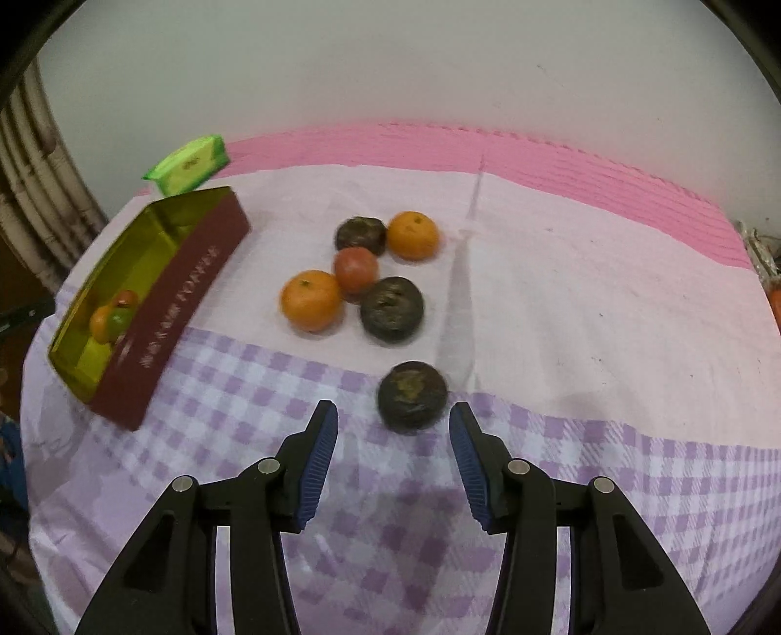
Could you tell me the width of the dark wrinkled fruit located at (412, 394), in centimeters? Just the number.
3.6
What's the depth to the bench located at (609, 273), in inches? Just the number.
7.9
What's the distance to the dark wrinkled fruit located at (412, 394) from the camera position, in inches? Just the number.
5.6
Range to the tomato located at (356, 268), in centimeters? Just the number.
18.9
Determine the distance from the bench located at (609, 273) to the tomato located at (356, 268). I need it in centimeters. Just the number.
20.5
